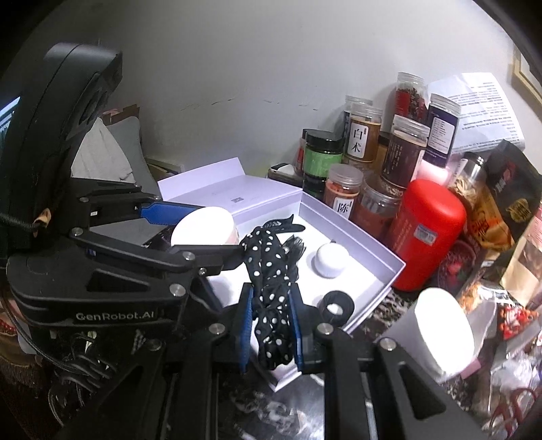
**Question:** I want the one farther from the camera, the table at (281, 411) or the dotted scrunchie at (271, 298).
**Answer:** table

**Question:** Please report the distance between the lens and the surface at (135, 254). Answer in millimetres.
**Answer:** 80

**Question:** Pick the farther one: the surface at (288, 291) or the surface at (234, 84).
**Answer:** surface at (234, 84)

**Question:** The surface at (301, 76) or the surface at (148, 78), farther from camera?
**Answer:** surface at (148, 78)

